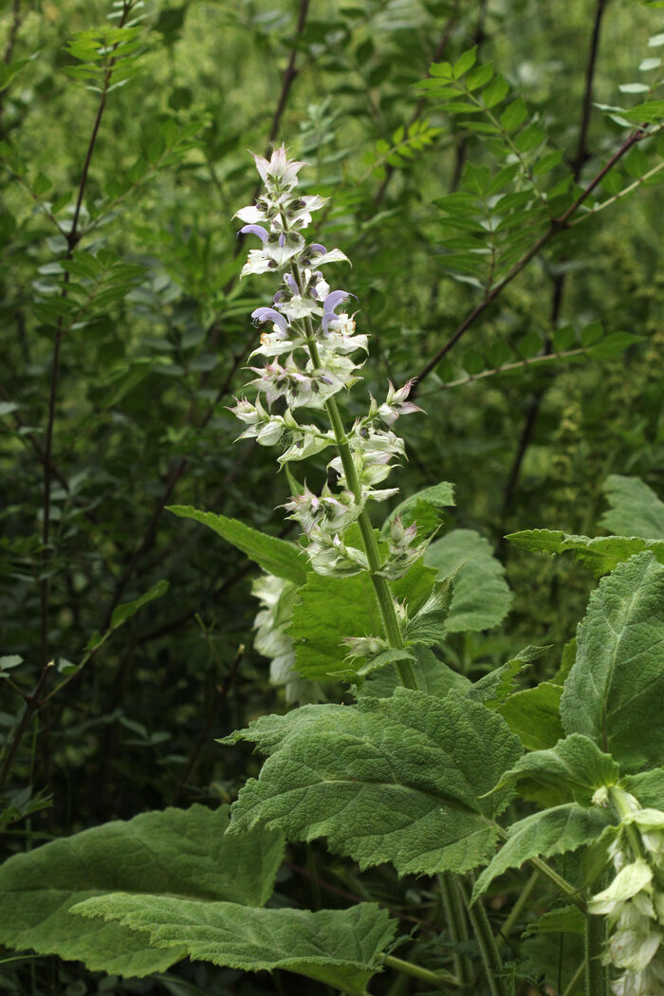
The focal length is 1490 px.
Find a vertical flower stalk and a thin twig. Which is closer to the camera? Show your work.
Vertical flower stalk: at (317, 384), depth ≈ 75.7 cm
Thin twig: at (530, 254), depth ≈ 109.3 cm
Compare the depths: 75.7 < 109.3
Closer: vertical flower stalk
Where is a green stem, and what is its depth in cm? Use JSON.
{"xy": [363, 518], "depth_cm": 77.5}
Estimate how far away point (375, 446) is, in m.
0.78
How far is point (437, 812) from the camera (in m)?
0.75
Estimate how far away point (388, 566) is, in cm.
77.4
